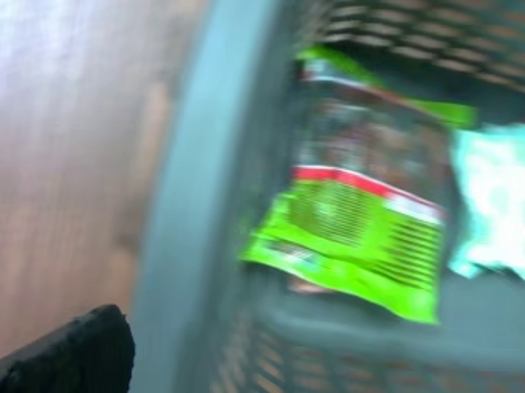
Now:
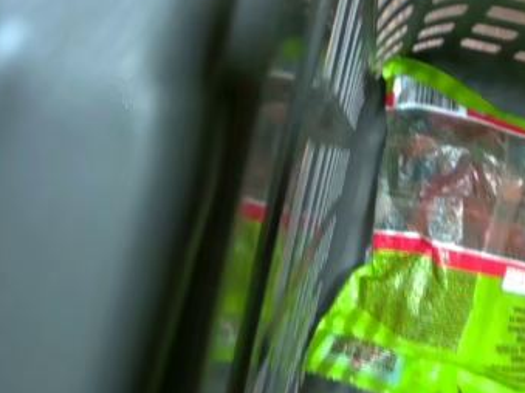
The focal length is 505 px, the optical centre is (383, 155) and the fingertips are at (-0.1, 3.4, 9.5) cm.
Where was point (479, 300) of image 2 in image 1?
[373, 215]
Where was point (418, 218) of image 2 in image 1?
[332, 155]
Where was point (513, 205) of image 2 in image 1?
[398, 151]
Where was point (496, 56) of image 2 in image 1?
[384, 49]
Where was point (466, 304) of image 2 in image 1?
[364, 216]
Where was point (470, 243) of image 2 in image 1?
[368, 173]
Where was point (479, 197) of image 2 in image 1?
[375, 143]
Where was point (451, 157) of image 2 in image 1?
[355, 114]
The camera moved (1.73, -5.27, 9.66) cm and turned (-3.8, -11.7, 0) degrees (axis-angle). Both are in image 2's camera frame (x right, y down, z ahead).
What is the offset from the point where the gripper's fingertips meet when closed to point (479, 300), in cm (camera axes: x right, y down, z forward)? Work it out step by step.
Same point in image 1: (373, 215)
Lens distortion: small
With the camera's turn undone = (373, 215) rotated by (3.8, 11.7, 0) degrees = (477, 182)
Shift in y = 182 - 300 = -118 px
Pixels from centre = 182 - 155 = 27 px
Depth = (focal length × move down - pixels from centre × move ahead) / shift = (505 × (-5.27) - 27 × 9.66) / (-118) = (-2661.35 - 260.82) / (-118) = -2922.17 / (-118) = 24.8 cm
Right of the camera = (x - centre x) × depth / focal length = (479 - 383) × 24.8 / 505 = 4.7 cm
Down from the camera = (y - centre y) × depth / focal length = (300 - 155) × 24.8 / 505 = 7.1 cm
From the fingertips = (right, down, depth) - fingertips = (4.7, 7.1, 24.8) - (-0.1, 3.4, 9.5) = (4.8, 3.7, 15.3) cm
Would closing now pinch that exact spot? no
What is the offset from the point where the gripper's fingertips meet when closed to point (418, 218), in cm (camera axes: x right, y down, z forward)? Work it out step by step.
Same point in image 1: (332, 155)
Lens distortion: small
With the camera's turn undone = (332, 155) rotated by (3.8, 11.7, 0) degrees = (436, 121)
Shift in y = 121 - 218 = -97 px
Pixels from centre = 121 - 155 = -34 px
Depth = (focal length × move down - pixels from centre × move ahead) / shift = (505 × (-5.27) - (-34) × 9.66) / (-97) = (-2661.35 - (-328.44)) / (-97) = -2332.91 / (-97) = 24.1 cm
Right of the camera = (x - centre x) × depth / focal length = (418 - 383) × 24.1 / 505 = 1.7 cm
Down from the camera = (y - centre y) × depth / focal length = (218 - 155) × 24.1 / 505 = 3.0 cm
From the fingertips = (right, down, depth) - fingertips = (1.7, 3.0, 24.1) - (-0.1, 3.4, 9.5) = (1.8, -0.4, 14.6) cm
Would closing now pinch that exact spot? no
